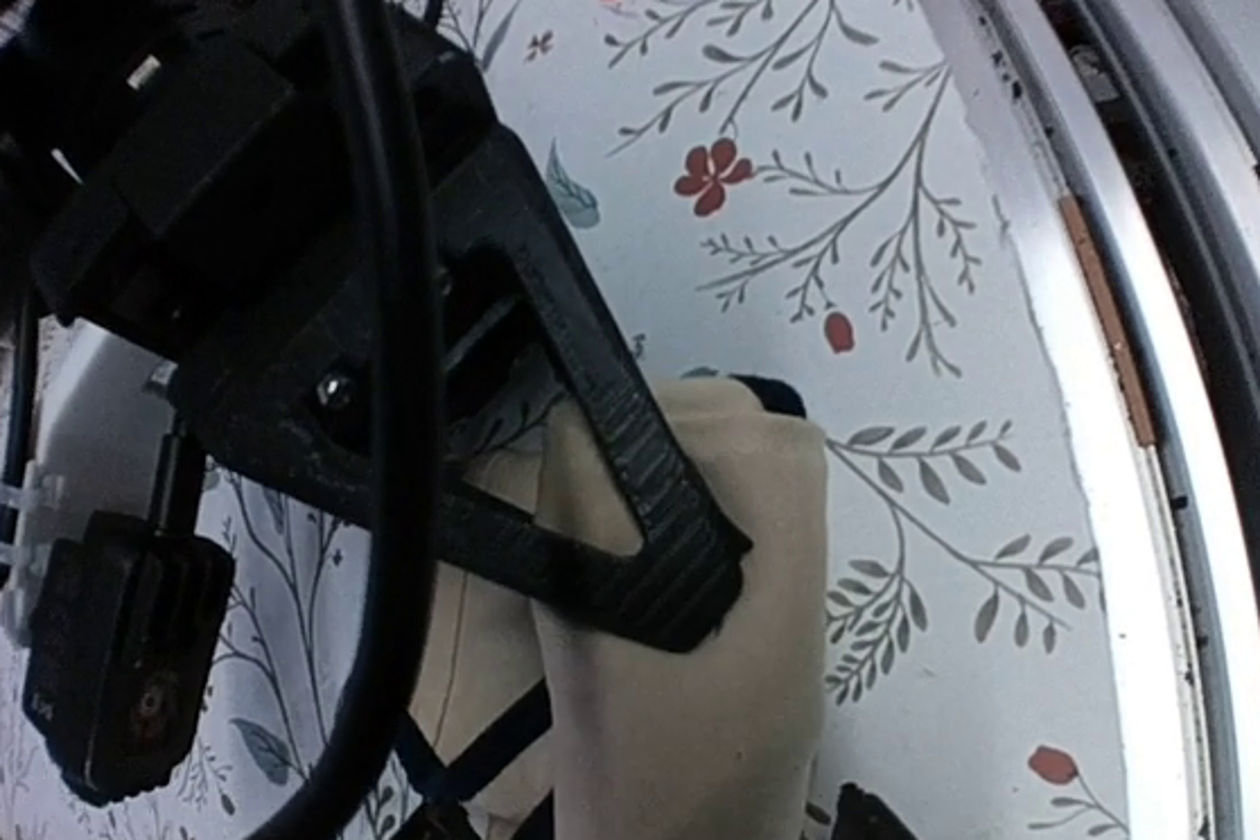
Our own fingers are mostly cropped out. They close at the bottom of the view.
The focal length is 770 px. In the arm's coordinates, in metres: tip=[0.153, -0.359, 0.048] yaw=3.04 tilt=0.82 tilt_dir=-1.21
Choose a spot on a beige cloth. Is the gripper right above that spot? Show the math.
Beige cloth: at (674, 757)
Spot straight below the gripper: (681, 818)
Offset right in the picture ~ -0.001 m
Offset up in the picture ~ 0.009 m
Picture right, in the arm's axes = (cos(yaw), sin(yaw)) = (cos(3.04), sin(3.04)) = (-0.995, 0.101)
Picture up, in the arm's axes = (-sin(yaw), cos(yaw)) = (-0.101, -0.995)
Move = offset right * picture right + offset up * picture up = -0.001 * (-0.995, 0.101) + 0.009 * (-0.101, -0.995) = (0.000, -0.009) m
New position = tip + move = (0.153, -0.359) + (0.000, -0.009) = (0.153, -0.368) m
Length of the move = sqrt(0.000**2 + (-0.009)**2) = 0.009 m
Lined up (within 0.02 m)? 0.009 < 0.02, so yes
